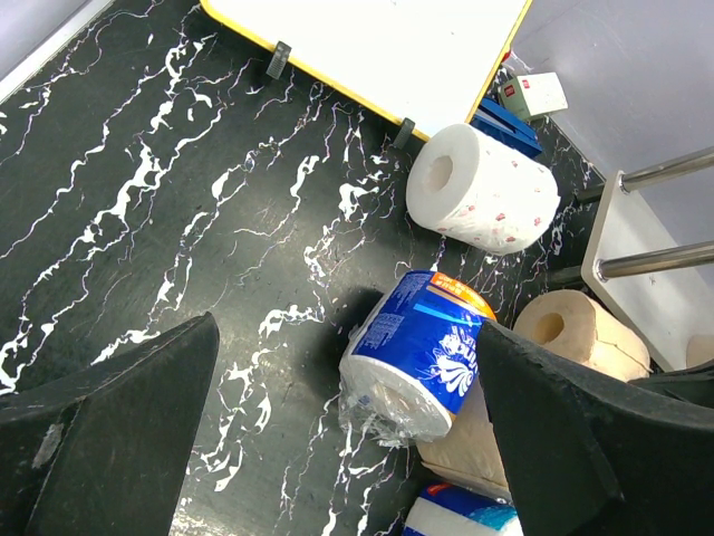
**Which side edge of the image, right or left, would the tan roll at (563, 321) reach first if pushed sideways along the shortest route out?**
right

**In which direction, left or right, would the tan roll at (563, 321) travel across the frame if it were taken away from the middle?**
right

